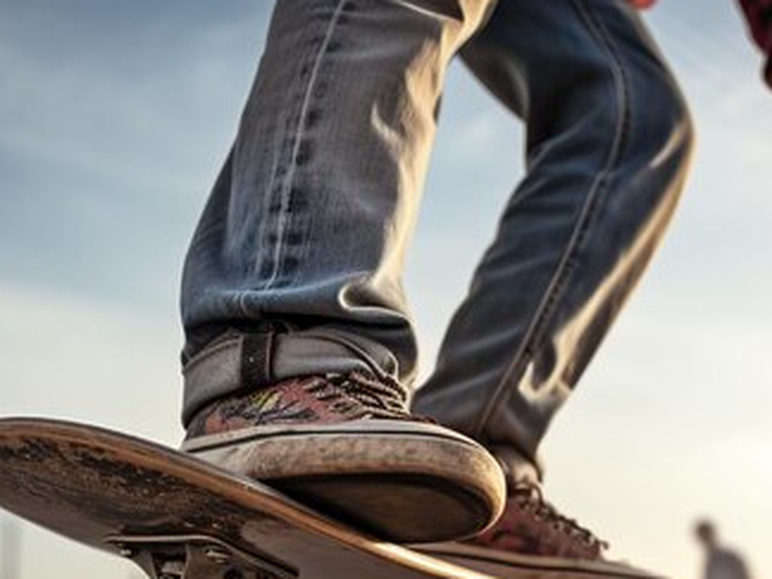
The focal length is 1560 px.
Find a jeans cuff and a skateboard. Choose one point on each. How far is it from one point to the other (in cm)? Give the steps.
Jeans cuff: at (275, 363), depth ≈ 100.1 cm
Skateboard: at (265, 556), depth ≈ 106.5 cm
Offset across the image ≈ 12.7 cm
Depth offset = 106.5 - 100.1 = 6.4 cm
Distance = √(offset across the image² + depth offset²) = √(12.7² + 6.4²) = 14.2 cm
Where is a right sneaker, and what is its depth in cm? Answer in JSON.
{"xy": [356, 456], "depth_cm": 95.0}
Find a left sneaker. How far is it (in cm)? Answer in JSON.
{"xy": [561, 558], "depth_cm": 127.5}
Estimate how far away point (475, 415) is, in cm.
124.8
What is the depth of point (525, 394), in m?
1.261
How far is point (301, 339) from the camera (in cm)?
100.3
